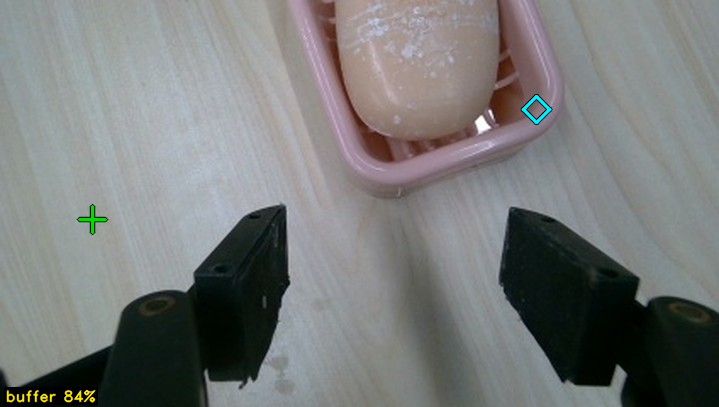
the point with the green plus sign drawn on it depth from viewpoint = 17.3 centimetres
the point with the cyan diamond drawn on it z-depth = 13.2 centimetres
